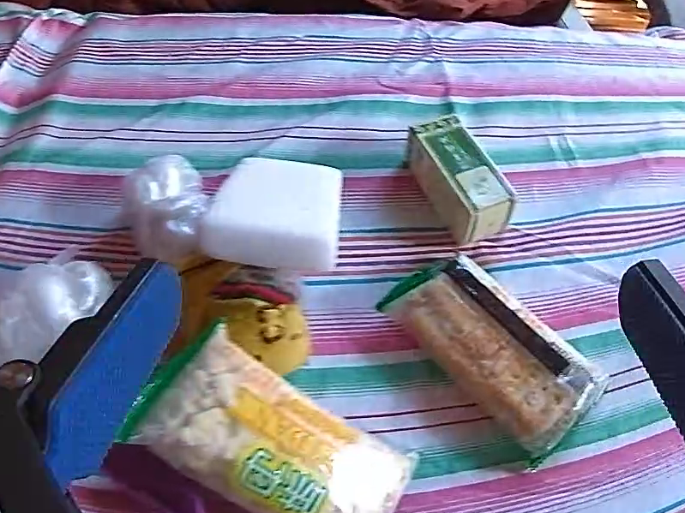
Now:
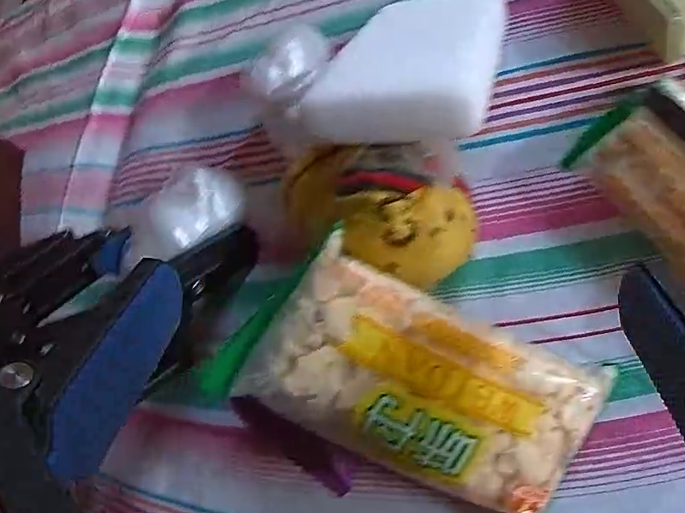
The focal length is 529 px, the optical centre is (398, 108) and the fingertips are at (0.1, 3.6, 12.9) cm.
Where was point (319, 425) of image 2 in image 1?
[203, 473]
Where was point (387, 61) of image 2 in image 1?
[264, 205]
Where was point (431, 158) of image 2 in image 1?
[291, 283]
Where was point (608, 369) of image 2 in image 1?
[412, 454]
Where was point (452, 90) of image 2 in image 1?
[319, 237]
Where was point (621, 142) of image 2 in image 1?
[423, 295]
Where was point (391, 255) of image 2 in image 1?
[260, 349]
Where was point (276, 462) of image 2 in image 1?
out of view
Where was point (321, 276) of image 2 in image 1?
[213, 354]
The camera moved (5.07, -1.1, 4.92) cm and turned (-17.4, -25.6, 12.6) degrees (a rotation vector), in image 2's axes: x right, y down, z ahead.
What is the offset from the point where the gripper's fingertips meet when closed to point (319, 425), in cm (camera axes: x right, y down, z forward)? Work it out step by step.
Same point in image 1: (203, 473)
Lens distortion: too large to triangulate
Depth ≈ 12.6 cm
Right of the camera ≈ -2.2 cm
Down from the camera ≈ 8.8 cm
Offset = (right, down, depth) - fingertips = (-2.2, 8.8, 12.6) - (0.1, 3.6, 12.9) = (-2.3, 5.2, -0.3) cm
Between the fingers? no
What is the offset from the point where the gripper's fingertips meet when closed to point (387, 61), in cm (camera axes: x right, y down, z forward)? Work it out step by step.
Same point in image 1: (264, 205)
Lens distortion: small
With the camera's turn undone = (264, 205) rotated by (17.4, 25.6, -12.6) degrees = (511, 42)
Shift in x = 511 - 387 = 124 px
Pixels from centre = 511 - 398 = 113 px
Depth = (focal length × move right - pixels from centre × move ahead) / shift = (529 × 5.07 - 113 × 4.92) / 124 = (2682.03 - 555.96) / 124 = 2126.07 / 124 = 17.1 cm
Right of the camera = (x - centre x) × depth / focal length = (387 - 398) × 17.1 / 529 = -0.4 cm
Down from the camera = (y - centre y) × depth / focal length = (61 - 108) × 17.1 / 529 = -1.5 cm
Offset = (right, down, depth) - fingertips = (-0.4, -1.5, 17.1) - (0.1, 3.6, 12.9) = (-0.5, -5.1, 4.2) cm
Between the fingers? no
